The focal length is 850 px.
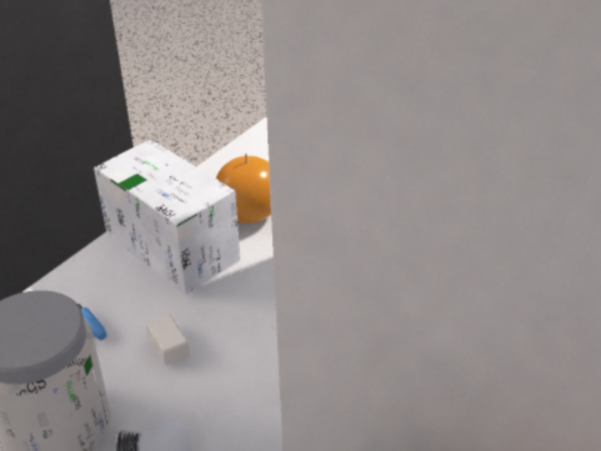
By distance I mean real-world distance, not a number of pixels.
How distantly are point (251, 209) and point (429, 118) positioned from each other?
41.1cm

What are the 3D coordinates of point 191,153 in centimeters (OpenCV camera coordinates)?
(-31.9, -21.3, 247.0)

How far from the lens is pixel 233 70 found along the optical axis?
285.8 centimetres

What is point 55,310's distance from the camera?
1.833 feet

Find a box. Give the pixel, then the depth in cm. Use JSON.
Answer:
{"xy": [169, 215], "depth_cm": 67.9}

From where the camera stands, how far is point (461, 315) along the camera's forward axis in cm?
42.8

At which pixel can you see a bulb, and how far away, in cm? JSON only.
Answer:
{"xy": [156, 445], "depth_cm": 56.8}

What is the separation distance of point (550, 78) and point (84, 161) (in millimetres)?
898

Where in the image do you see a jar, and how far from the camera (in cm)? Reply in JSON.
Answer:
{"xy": [40, 379], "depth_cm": 52.8}

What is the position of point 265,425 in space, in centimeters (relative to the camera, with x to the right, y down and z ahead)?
(-2.5, 14.3, 61.3)

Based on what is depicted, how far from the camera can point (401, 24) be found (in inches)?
13.35

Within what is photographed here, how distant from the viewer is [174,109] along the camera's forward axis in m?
2.667

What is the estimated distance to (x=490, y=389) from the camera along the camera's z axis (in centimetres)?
45.5

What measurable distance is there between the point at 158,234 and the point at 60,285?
0.105 metres

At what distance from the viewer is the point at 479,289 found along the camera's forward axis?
1.359ft

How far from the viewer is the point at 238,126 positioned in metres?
2.577
